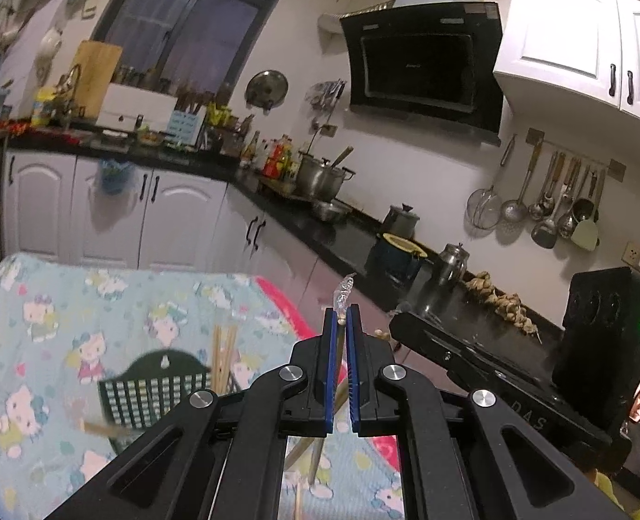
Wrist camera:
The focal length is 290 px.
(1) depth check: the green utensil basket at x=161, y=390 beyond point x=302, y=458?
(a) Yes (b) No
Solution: (b) No
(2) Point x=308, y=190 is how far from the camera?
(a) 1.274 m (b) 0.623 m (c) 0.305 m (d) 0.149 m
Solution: (a) 1.274 m
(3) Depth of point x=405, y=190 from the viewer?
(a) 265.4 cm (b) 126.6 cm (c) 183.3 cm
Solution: (b) 126.6 cm
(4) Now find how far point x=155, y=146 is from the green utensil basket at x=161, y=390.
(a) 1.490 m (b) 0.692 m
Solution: (a) 1.490 m
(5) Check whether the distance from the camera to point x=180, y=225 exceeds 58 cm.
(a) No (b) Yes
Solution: (b) Yes
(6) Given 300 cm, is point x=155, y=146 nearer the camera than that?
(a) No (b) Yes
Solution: (b) Yes
